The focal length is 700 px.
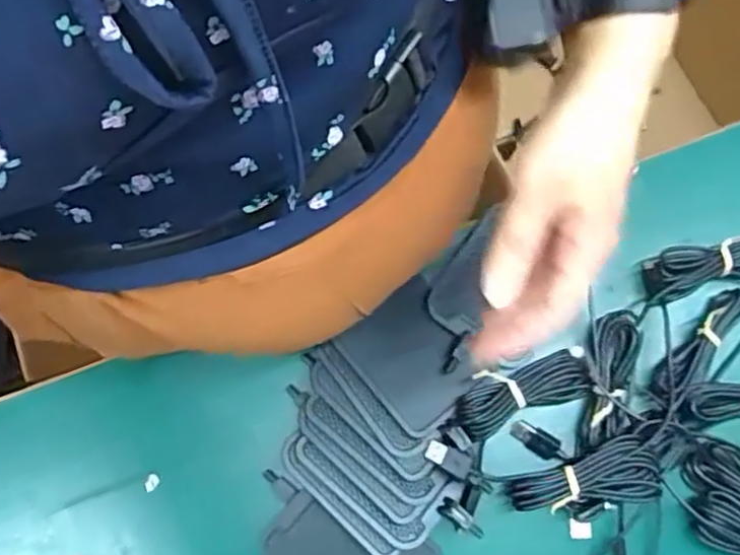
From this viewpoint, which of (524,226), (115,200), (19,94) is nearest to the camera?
(19,94)

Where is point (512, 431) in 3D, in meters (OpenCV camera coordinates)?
(0.096, 0.104, 0.469)

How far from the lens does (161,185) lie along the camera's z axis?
0.264 metres

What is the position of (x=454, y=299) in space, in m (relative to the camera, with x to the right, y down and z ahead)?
(0.057, 0.015, 0.470)

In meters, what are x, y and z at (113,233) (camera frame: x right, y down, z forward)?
(-0.106, -0.018, 0.288)

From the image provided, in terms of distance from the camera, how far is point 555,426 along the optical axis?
471 millimetres

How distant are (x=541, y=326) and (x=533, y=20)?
5.43 inches

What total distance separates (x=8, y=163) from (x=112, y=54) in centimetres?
3.8

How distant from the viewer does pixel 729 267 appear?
1.523 feet

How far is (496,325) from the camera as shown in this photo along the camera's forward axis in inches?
13.97

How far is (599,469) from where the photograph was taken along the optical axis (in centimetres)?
42.3

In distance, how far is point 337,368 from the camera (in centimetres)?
45.8

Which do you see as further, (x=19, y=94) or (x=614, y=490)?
(x=614, y=490)

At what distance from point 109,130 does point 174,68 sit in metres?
0.027

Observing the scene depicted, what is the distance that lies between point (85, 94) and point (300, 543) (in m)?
0.361

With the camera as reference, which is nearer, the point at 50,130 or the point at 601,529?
the point at 50,130

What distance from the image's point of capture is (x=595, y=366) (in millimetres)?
450

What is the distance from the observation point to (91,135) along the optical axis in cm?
18.1

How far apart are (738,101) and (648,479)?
0.628 metres

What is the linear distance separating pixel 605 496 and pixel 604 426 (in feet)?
0.149

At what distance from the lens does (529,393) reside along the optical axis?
1.487 feet

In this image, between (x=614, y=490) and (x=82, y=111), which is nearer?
(x=82, y=111)

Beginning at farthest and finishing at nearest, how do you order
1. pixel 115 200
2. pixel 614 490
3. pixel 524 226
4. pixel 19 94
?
pixel 614 490 > pixel 524 226 > pixel 115 200 > pixel 19 94
